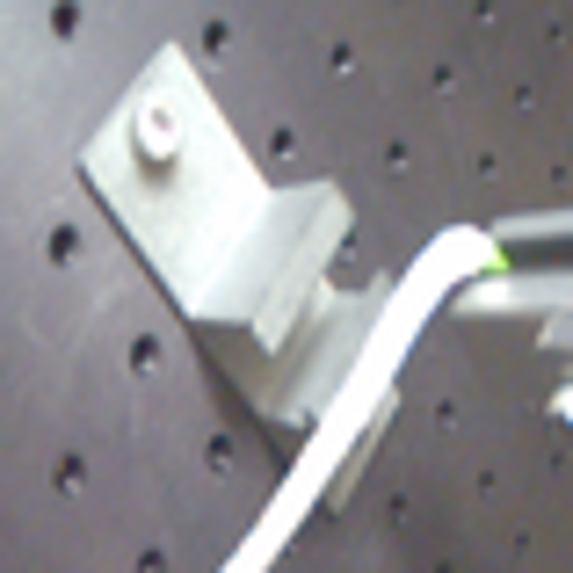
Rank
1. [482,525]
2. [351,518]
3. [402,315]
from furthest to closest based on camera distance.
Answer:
[482,525] > [351,518] > [402,315]

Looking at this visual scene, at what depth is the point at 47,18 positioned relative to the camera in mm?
141

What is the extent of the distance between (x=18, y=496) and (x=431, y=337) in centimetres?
10.8

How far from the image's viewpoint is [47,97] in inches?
5.56

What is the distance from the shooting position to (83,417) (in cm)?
14.5

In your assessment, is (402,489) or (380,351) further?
(402,489)

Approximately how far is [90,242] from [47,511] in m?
0.040

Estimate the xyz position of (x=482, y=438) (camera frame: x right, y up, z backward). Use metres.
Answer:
(0.055, -0.032, -0.207)

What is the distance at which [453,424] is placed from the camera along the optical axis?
20.1 centimetres

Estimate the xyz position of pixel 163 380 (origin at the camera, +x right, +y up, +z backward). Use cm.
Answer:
(-2.5, -1.4, -15.5)

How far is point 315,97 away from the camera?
175 mm

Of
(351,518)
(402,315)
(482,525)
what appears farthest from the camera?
(482,525)

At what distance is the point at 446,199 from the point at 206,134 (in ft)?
0.237

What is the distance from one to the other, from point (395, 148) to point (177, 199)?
0.065 m

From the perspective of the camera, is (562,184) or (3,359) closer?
(3,359)

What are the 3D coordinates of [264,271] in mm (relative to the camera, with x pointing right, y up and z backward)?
(-4, 2, -143)

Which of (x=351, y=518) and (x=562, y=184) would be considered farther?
(x=562, y=184)

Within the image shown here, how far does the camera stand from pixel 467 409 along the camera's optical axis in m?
0.204

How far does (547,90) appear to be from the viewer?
0.732 ft

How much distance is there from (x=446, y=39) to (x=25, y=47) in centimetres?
11.2

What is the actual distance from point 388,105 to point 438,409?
0.064 metres

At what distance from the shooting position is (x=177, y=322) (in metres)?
0.157

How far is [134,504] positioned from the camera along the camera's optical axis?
15.1 cm
